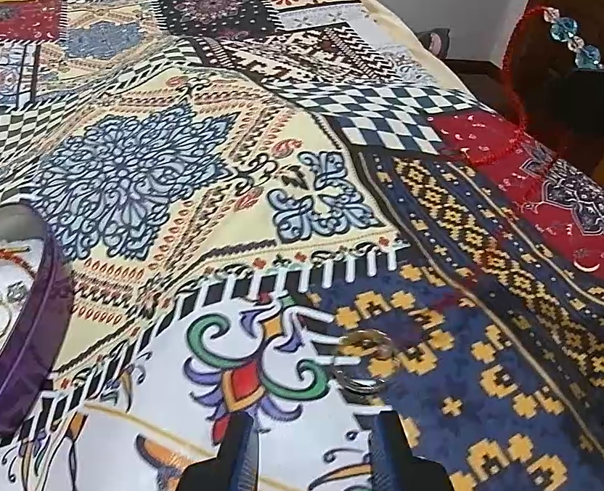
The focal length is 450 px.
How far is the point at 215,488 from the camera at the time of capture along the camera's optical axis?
0.263 ft

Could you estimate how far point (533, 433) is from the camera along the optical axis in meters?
0.12

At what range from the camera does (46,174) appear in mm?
231

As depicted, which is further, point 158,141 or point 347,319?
point 158,141

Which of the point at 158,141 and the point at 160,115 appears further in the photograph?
the point at 160,115

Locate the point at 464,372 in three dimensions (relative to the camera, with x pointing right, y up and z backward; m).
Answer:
(0.055, -0.042, -0.140)

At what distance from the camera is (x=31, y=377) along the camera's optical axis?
15.3 centimetres

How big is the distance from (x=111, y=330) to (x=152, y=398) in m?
0.06

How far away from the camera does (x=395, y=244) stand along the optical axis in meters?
0.19

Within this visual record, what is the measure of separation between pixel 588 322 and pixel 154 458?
0.610 feet

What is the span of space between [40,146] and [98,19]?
1.223ft

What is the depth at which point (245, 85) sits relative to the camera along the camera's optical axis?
0.28 meters

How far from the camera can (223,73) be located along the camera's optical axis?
12.35 inches

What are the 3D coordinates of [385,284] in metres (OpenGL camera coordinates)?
(0.033, -0.015, -0.173)

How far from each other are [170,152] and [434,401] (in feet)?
0.63

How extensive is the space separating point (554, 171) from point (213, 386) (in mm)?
277

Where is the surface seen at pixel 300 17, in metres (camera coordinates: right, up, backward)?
(-0.005, 0.314, -0.556)

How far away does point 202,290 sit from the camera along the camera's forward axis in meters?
0.15

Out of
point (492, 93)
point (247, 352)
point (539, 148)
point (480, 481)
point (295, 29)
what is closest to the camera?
point (480, 481)

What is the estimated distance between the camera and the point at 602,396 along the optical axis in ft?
0.45

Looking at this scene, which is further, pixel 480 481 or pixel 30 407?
pixel 30 407

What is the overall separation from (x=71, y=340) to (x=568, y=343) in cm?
21.5

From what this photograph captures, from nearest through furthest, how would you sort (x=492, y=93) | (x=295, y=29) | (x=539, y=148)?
(x=539, y=148), (x=295, y=29), (x=492, y=93)
